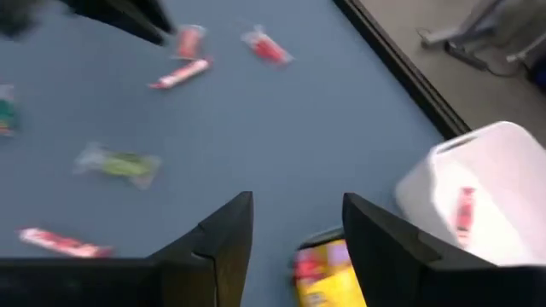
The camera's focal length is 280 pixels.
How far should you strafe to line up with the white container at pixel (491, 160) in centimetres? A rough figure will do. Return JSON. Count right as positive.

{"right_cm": 25}

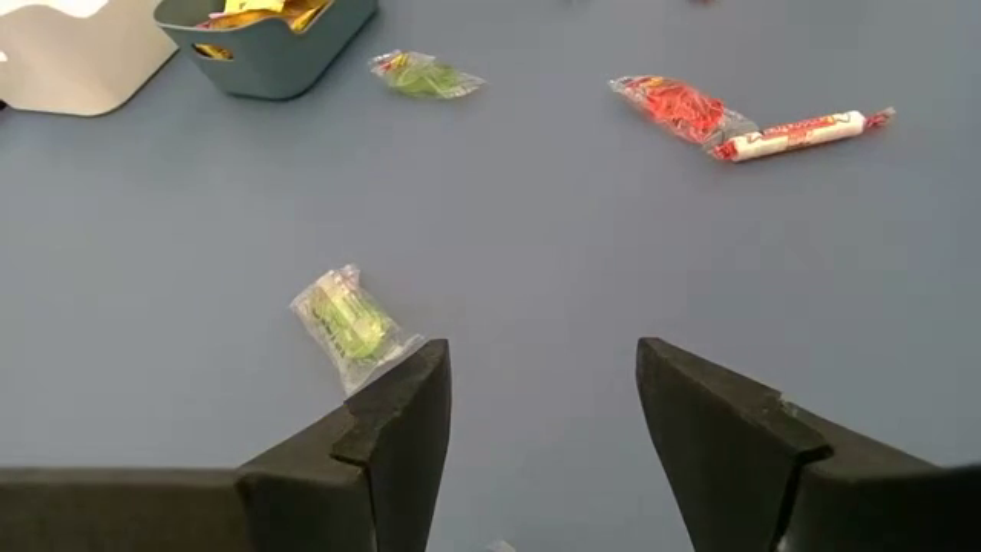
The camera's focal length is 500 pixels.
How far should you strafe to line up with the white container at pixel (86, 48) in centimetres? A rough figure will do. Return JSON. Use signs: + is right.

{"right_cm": -30}

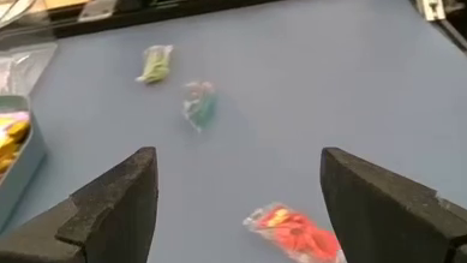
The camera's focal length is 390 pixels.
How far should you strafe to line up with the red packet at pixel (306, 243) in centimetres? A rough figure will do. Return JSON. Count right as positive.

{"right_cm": 6}

